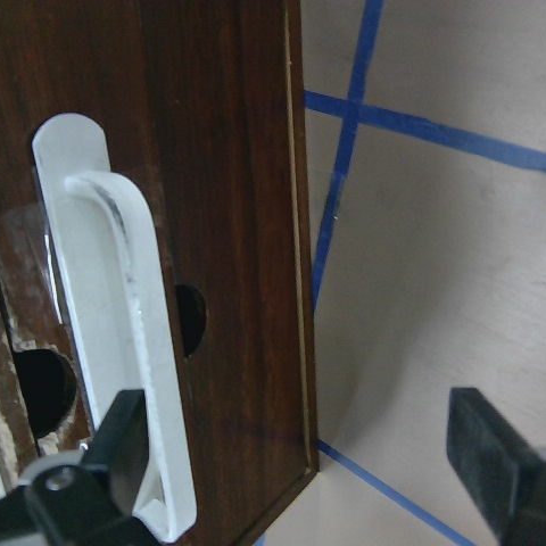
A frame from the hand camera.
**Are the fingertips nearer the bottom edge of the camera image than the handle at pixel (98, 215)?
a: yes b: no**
a

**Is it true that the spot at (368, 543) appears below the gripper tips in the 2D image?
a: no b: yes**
b

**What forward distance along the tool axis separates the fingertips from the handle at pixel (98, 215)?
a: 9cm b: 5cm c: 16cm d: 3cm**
b

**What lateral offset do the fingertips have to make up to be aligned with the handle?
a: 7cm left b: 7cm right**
a

